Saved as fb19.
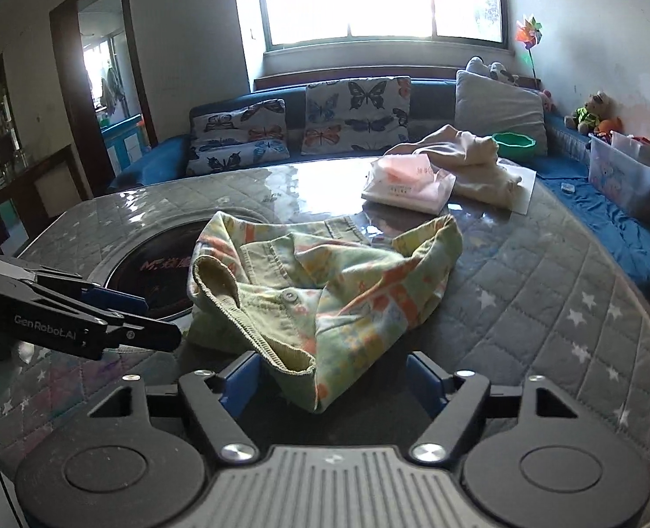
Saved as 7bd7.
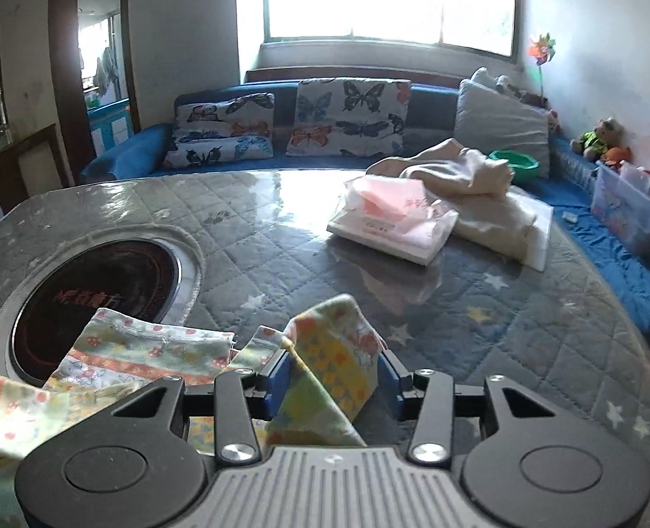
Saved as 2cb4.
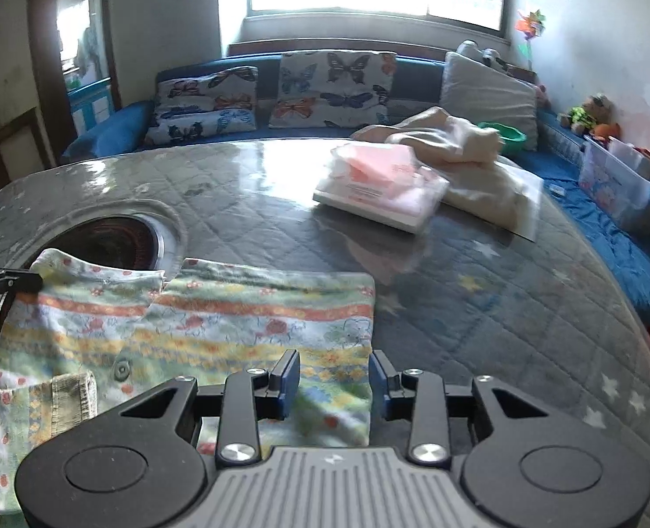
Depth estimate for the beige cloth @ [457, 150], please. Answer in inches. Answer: 14.9 inches
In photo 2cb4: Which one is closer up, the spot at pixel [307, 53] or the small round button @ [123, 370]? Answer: the small round button @ [123, 370]
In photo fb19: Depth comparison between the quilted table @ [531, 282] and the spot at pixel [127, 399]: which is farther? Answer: the quilted table @ [531, 282]
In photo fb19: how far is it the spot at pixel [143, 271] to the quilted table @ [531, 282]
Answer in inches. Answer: 19.7 inches
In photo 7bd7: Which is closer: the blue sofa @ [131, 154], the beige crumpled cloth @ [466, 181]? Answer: the beige crumpled cloth
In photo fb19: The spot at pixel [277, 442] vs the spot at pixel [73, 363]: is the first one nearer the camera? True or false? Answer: true
